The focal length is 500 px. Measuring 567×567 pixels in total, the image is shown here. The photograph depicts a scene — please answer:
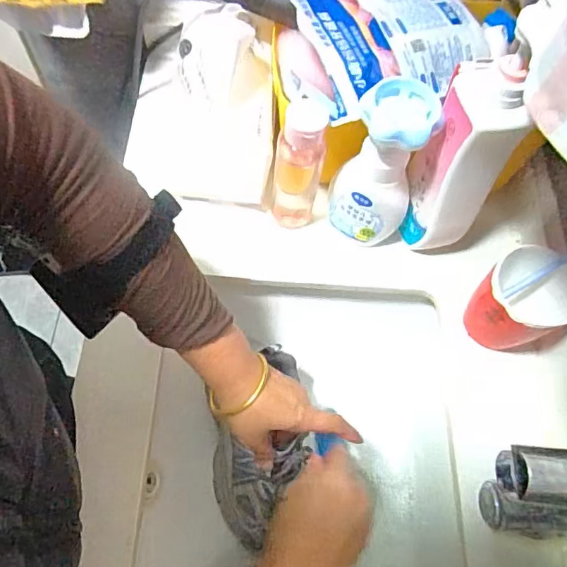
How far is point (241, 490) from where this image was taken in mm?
515

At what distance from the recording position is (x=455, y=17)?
505mm

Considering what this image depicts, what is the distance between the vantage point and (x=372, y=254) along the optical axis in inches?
22.32

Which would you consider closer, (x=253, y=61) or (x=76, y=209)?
(x=76, y=209)

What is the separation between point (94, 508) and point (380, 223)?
0.38m

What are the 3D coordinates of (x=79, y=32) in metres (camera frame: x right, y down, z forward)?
(-0.228, -0.280, 0.557)

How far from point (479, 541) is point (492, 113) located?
17.30 inches

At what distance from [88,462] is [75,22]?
0.46 metres

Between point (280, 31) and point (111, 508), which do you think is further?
point (280, 31)

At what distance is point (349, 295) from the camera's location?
1.891 feet

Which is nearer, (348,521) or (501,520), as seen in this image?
(348,521)

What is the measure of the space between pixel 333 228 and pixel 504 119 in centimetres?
21.9

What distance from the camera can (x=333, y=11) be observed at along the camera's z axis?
19.20 inches

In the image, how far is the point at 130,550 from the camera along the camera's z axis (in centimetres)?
42.9

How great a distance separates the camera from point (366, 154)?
46.9 cm

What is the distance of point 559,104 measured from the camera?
0.28 metres

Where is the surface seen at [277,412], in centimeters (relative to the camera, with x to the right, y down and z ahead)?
(-0.5, 11.0, 42.4)

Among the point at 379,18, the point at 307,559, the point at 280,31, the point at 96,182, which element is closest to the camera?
the point at 96,182

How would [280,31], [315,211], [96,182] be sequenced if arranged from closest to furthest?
[96,182]
[280,31]
[315,211]

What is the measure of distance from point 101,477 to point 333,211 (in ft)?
1.13

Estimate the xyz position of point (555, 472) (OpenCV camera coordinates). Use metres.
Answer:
(0.123, 0.086, 0.225)

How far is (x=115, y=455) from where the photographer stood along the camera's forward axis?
0.45 meters

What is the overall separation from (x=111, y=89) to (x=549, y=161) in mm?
602
